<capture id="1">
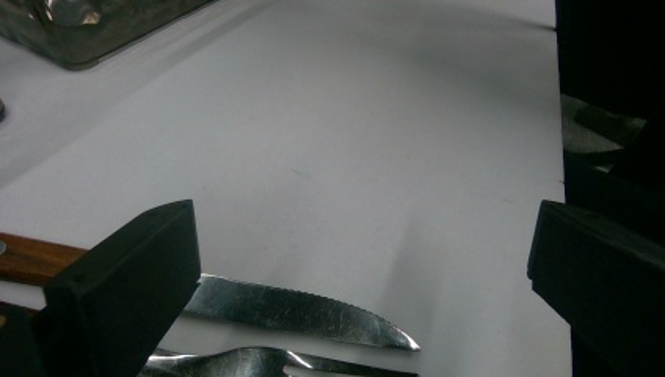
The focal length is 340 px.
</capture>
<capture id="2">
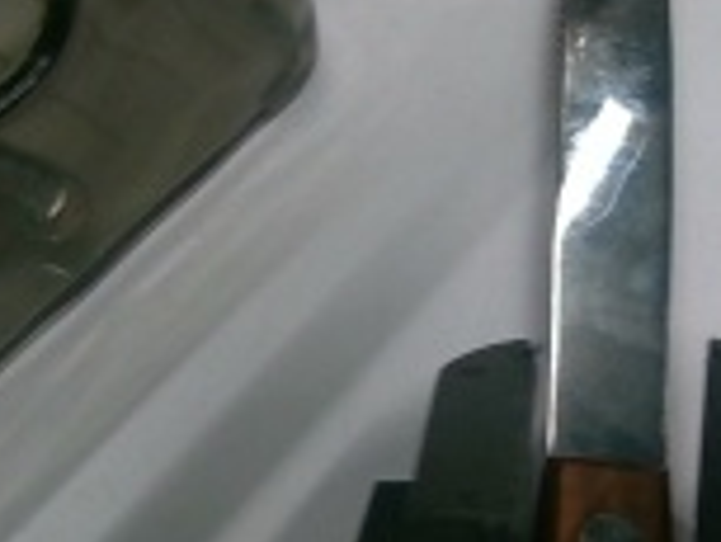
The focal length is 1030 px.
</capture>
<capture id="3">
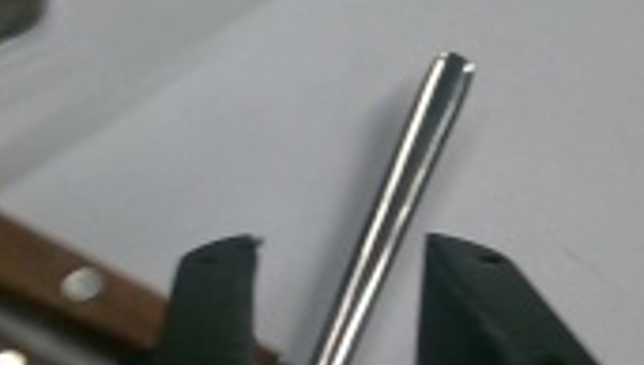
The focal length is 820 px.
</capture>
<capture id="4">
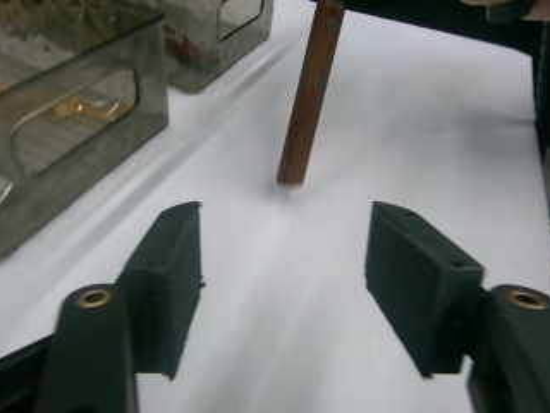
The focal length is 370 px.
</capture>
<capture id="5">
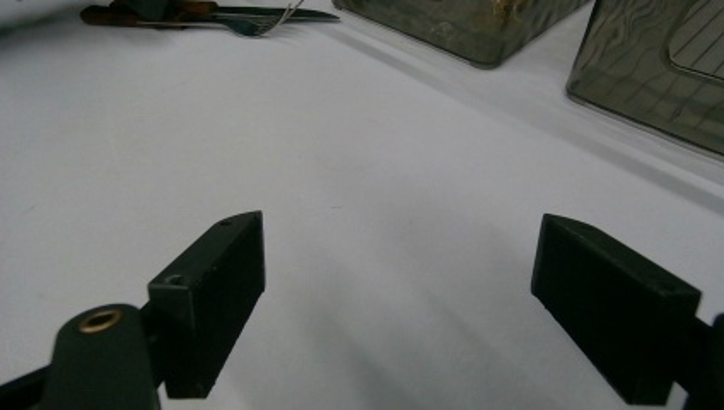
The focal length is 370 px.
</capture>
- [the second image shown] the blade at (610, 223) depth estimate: 10.6 cm.
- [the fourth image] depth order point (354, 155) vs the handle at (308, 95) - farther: Point (354, 155).
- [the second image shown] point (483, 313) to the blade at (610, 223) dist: 2.1 cm.
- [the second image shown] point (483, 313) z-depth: 12.1 cm.
